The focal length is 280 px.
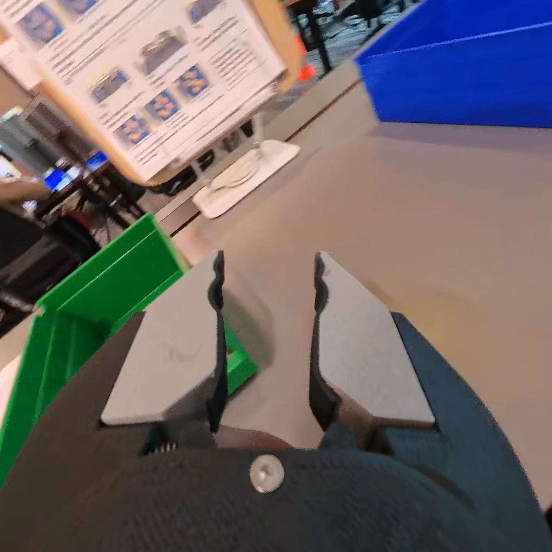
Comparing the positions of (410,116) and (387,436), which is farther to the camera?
(410,116)

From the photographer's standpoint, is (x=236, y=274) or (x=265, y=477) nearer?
(x=265, y=477)

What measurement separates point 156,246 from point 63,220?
1966 mm

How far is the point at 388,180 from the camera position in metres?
0.373

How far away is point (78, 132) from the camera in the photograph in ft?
4.529

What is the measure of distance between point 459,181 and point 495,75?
112 mm

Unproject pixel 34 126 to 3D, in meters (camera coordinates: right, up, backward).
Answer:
(-1.194, 0.739, -1.364)

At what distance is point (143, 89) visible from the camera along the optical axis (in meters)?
0.400

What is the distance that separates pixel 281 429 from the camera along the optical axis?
0.774 ft

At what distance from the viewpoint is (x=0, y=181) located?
159.1cm

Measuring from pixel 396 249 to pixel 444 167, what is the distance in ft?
0.439

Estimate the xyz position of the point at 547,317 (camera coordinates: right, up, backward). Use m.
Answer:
(0.193, -0.030, -0.203)

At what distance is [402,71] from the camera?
0.374 metres

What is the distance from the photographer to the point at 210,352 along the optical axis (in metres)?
0.077

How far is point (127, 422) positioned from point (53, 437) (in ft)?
0.046

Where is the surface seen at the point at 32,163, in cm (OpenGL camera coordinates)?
(-134.3, 61.7, -151.7)

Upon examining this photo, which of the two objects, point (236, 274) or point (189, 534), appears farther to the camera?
point (236, 274)

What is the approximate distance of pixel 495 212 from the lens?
27.3cm

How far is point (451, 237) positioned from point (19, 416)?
0.446 meters

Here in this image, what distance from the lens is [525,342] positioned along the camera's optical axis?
19.9 cm

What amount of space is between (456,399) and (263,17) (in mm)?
545
